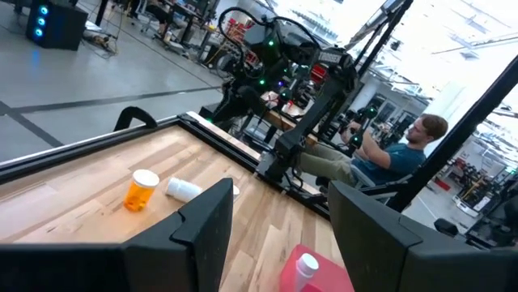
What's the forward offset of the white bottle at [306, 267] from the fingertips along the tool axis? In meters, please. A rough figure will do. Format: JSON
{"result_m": 0.28}
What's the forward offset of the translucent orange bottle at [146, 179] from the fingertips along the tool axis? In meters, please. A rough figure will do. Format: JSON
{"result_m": 0.32}
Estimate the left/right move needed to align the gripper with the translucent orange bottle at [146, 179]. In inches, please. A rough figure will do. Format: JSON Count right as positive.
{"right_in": -8}
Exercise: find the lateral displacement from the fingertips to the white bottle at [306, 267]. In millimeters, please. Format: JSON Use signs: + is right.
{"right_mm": 73}
